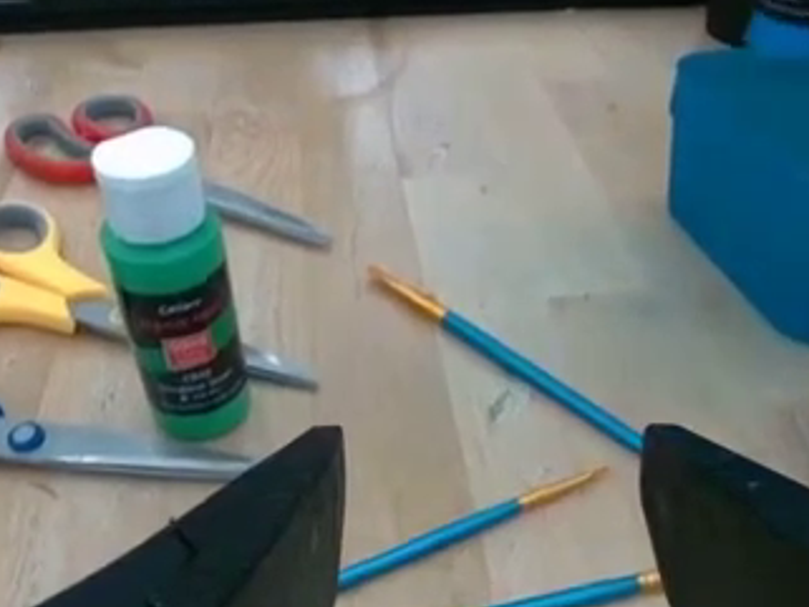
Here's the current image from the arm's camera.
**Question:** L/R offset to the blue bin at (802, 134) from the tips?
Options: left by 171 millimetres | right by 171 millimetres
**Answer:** right by 171 millimetres

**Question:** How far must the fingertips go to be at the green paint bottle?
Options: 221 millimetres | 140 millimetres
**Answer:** 140 millimetres

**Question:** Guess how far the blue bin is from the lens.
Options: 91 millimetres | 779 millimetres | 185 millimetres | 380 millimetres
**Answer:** 380 millimetres

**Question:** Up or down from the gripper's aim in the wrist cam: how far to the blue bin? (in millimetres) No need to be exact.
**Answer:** up by 3 millimetres

